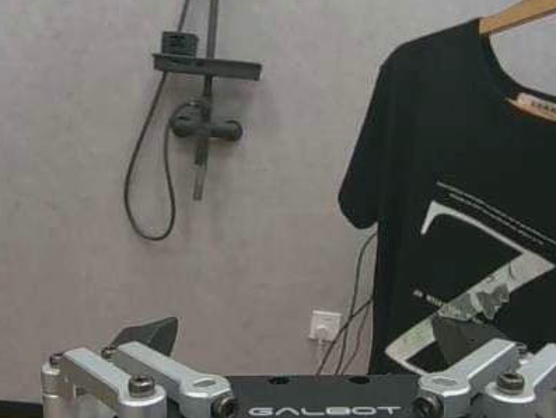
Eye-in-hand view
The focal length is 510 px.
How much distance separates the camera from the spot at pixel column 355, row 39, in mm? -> ~1311 mm
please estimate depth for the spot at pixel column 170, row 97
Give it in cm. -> ~131.4 cm
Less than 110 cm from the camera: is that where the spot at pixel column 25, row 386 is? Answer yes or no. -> No
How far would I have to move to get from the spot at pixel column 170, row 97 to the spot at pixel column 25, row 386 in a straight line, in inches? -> ~36.5 in
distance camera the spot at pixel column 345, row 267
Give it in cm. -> ~142.9 cm
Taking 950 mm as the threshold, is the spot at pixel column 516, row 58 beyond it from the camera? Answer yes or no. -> Yes
